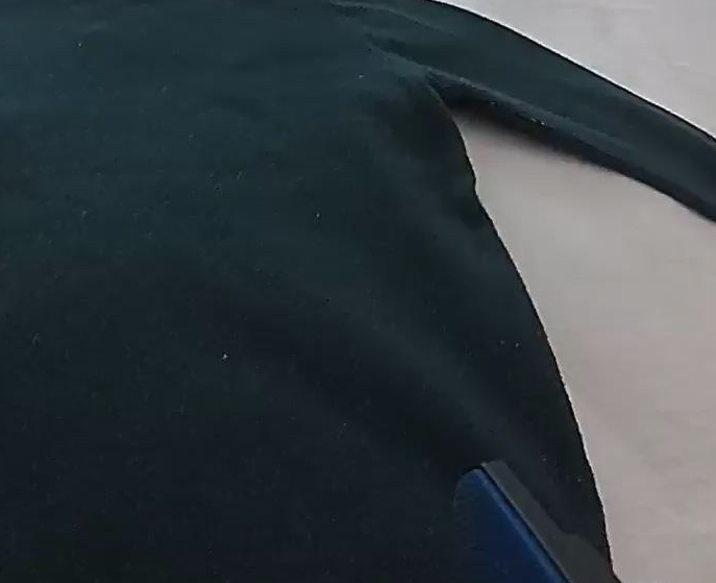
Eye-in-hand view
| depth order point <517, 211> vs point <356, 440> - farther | Point <517, 211>. |
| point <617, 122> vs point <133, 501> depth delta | 8.2 inches. |
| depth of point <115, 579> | 7.0 inches. |
